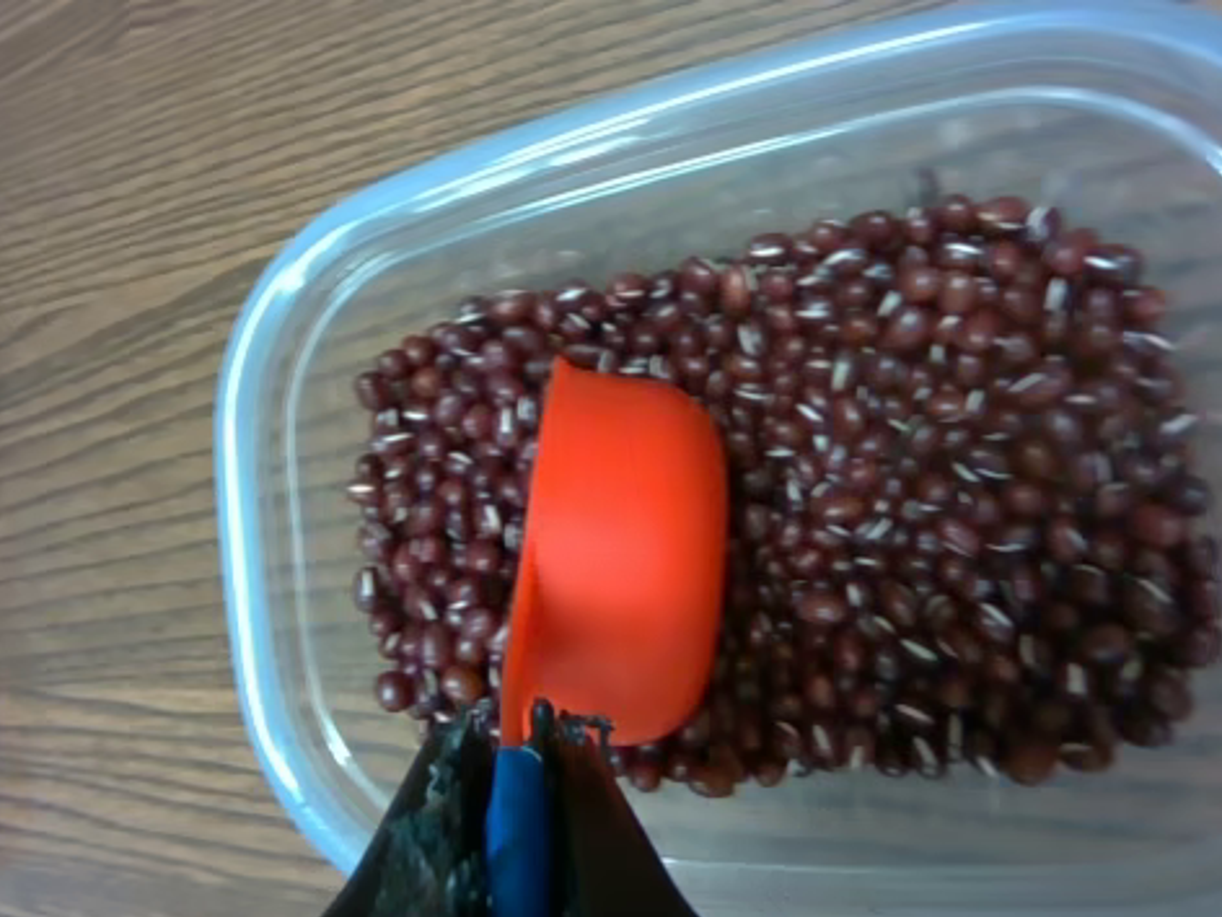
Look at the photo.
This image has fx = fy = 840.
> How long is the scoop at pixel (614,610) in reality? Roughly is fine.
2 inches.
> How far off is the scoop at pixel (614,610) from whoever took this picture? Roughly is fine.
5 inches.
